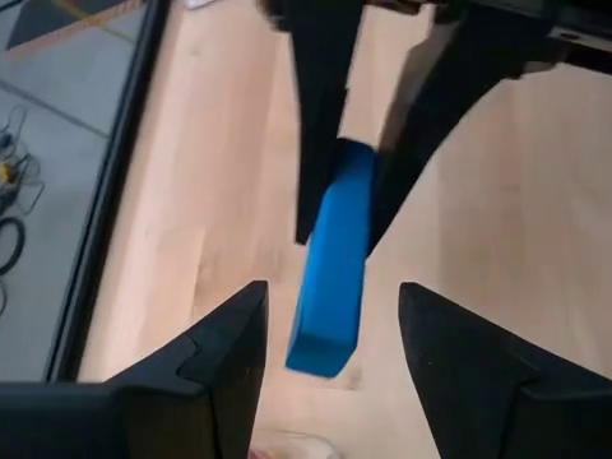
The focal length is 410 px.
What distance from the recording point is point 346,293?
0.327ft

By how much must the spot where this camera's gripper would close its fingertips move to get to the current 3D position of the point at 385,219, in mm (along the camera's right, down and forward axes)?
(16, -23, 17)

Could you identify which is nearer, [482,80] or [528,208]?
[482,80]

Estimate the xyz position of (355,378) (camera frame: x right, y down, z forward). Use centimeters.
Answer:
(3.0, 9.1, 25.1)

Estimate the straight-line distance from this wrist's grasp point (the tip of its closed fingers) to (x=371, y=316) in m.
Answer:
0.158

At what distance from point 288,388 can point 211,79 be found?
29.7 cm

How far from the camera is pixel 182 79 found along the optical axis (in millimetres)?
423

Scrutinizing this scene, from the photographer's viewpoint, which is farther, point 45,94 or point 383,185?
point 45,94

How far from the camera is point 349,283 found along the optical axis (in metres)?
0.101

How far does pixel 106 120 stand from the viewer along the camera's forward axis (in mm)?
1983

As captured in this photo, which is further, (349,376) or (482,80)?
(349,376)

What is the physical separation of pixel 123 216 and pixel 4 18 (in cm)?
363.8

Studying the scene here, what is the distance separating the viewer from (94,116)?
204.3 cm

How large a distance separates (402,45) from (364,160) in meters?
0.233

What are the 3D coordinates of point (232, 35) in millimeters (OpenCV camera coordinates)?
(-74, -196, 414)

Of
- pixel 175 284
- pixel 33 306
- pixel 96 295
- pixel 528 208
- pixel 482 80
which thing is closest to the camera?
pixel 482 80

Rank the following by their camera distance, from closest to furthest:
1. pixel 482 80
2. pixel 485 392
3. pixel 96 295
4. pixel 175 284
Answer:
1. pixel 485 392
2. pixel 482 80
3. pixel 175 284
4. pixel 96 295

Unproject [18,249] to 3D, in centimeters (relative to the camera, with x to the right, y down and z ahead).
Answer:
(-137.7, 9.4, 193.4)

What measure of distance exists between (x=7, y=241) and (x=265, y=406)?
88.86 inches

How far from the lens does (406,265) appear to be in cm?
26.1

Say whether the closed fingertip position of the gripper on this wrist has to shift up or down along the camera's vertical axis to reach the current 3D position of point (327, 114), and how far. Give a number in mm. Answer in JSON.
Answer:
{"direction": "up", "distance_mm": 52}

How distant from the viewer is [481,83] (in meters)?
0.105

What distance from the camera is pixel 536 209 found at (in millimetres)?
240

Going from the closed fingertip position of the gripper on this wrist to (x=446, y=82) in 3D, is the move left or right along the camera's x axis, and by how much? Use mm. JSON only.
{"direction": "right", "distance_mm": 28}

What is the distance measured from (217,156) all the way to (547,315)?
0.276 meters

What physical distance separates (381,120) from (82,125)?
2.170 m

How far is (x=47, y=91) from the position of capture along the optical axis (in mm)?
2342
